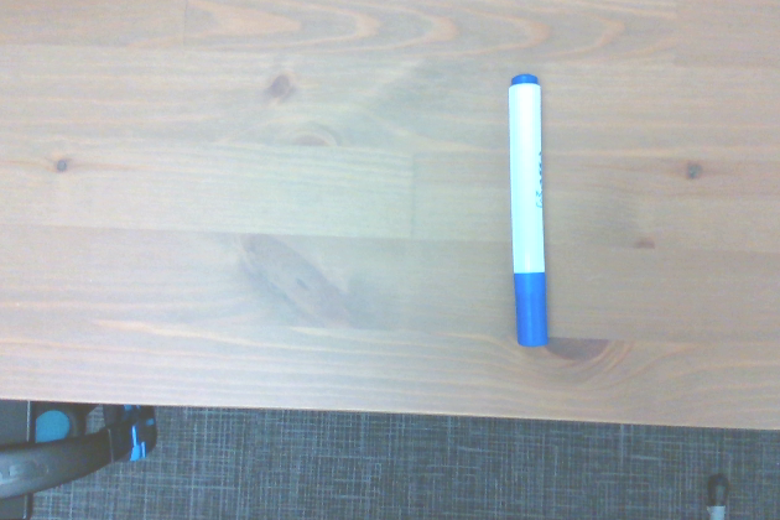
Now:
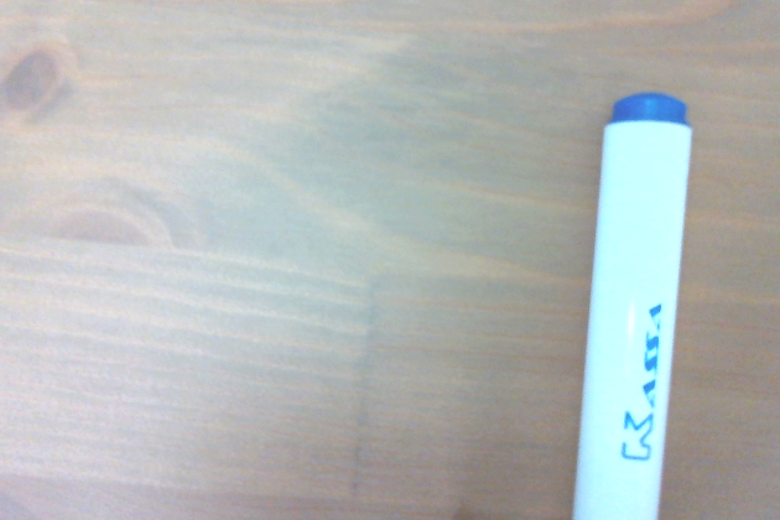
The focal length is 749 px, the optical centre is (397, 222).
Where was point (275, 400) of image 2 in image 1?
[379, 202]
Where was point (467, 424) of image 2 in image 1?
[454, 207]
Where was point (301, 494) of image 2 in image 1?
[392, 237]
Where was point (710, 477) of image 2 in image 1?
[549, 222]
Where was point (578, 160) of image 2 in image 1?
[491, 103]
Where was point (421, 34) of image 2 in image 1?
[427, 58]
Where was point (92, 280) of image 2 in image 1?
[307, 160]
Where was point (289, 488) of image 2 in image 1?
[387, 234]
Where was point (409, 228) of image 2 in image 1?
[426, 133]
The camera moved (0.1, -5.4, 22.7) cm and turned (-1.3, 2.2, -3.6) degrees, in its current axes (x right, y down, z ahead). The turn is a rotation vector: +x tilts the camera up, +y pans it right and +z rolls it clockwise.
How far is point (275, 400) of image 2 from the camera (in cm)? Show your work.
Match in image 1: (379, 202)
Lens distortion: small
Corrected for the turn = (379, 202) rotated by (1.3, -2.2, 3.6) degrees = (352, 183)
Shift in y = 183 - 400 = -217 px
Pixels from centre = 183 - 222 = -39 px
Depth = (focal length × move down - pixels from centre × move ahead) / shift = (749 × (-5.4) - (-39) × 22.7) / (-217) = (-4044.6 - (-885.3)) / (-217) = -3159.3 / (-217) = 14.6 cm
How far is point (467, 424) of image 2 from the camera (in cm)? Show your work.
Match in image 1: (454, 207)
Lens distortion: small
Corrected for the turn = (454, 207) rotated by (1.3, -2.2, 3.6) degrees = (427, 193)
Shift in y = 193 - 424 = -231 px
Pixels from centre = 193 - 222 = -29 px
Depth = (focal length × move down - pixels from centre × move ahead) / shift = (749 × (-5.4) - (-29) × 22.7) / (-231) = (-4044.6 - (-658.3)) / (-231) = -3386.3 / (-231) = 14.7 cm
